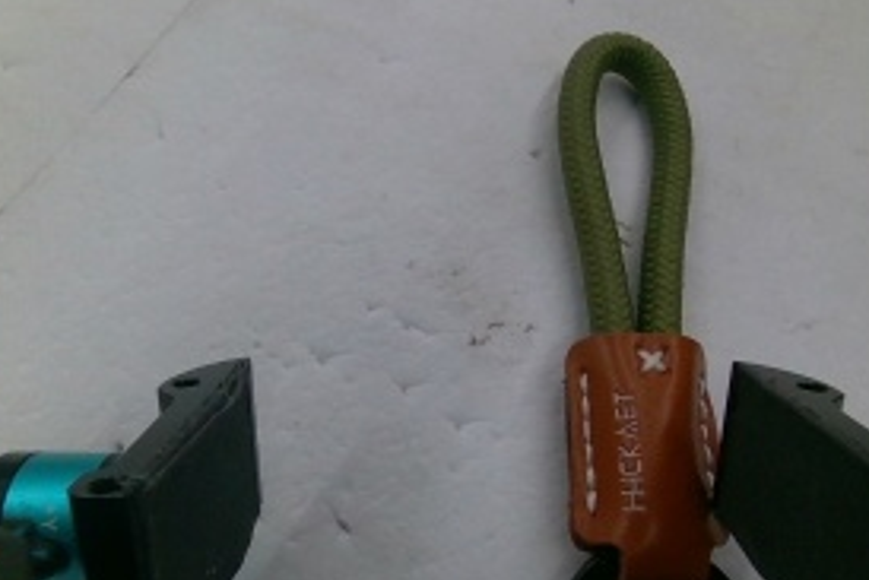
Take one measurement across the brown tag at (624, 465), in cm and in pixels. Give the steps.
True size ≈ 2.1 cm
Opposite edges: (572, 465), (715, 465)
Size in the image = 715 - 572 = 143 px
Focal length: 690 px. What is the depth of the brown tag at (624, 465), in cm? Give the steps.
Depth = focal length * true size / size in the image = 690 * 2.1 / 143 = 10.1 cm
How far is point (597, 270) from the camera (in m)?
0.119
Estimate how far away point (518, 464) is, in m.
0.113
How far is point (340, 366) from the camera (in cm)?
11.8
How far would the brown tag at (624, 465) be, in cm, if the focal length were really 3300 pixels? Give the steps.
Depth = focal length * true size / size in the image = 3300 * 2.1 / 143 = 48.5 cm
